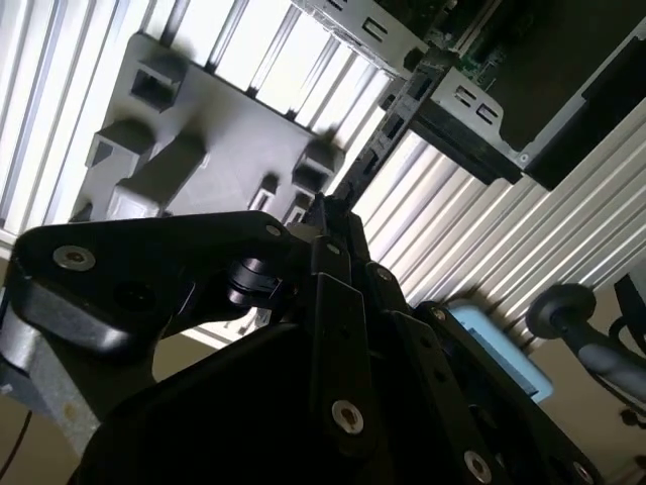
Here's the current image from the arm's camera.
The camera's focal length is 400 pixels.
[request] Is the gap between the camera and point x=530, y=275 smaller than 0.26 m?
A. No
B. Yes
[reply] A.
[request] Who is nearer to the camera, point x=84, y=143 or point x=393, y=300?
A. point x=393, y=300
B. point x=84, y=143
[reply] A.
[request] Which is nearest the camera out of point x=127, y=261 and point x=179, y=144?
A. point x=179, y=144
B. point x=127, y=261
[reply] B.
[request] Out of point x=627, y=81 and point x=359, y=186, which one is the farther away?
A. point x=627, y=81
B. point x=359, y=186
[reply] A.
[request] Now find how far point x=530, y=275 is from point x=627, y=81.
A. 0.444 m
B. 0.299 m
[reply] B.
